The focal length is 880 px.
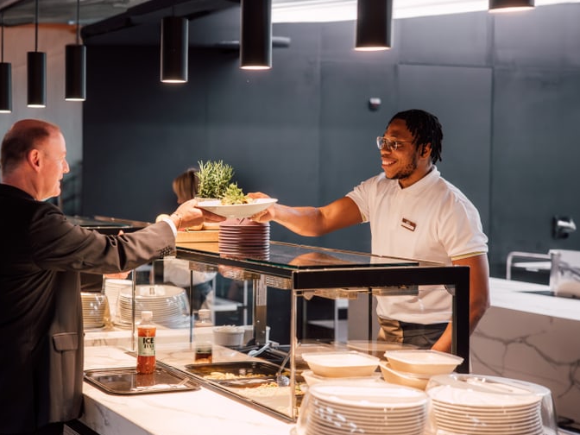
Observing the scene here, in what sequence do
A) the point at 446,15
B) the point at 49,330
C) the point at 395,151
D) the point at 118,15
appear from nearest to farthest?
the point at 49,330, the point at 395,151, the point at 118,15, the point at 446,15

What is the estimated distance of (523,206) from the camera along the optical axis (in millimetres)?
9085

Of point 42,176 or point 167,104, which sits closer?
point 42,176

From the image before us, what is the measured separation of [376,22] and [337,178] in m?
5.44

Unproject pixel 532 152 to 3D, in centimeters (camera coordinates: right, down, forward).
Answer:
(250, -67, 910)

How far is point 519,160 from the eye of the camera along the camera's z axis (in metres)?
9.05

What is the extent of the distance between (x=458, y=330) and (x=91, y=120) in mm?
6232

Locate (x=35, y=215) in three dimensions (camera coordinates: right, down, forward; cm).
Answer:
(-66, -1, 230)

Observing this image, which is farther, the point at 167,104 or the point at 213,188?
the point at 167,104

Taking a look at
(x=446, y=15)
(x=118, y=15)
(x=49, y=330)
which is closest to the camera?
(x=49, y=330)

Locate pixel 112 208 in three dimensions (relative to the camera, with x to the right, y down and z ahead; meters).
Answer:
(-1.62, -0.08, 8.07)

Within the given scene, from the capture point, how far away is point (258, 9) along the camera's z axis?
377cm

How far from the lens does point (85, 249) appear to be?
2285mm

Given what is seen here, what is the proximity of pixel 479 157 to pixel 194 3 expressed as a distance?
375 centimetres

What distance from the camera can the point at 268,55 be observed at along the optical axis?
383 cm

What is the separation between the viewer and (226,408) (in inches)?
92.7

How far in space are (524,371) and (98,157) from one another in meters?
4.57

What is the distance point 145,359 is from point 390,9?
1.49 metres

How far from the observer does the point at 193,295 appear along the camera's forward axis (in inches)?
121

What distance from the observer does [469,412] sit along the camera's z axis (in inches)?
72.8

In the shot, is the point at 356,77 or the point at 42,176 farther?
the point at 356,77

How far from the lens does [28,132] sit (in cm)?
242

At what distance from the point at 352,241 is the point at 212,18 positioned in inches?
102
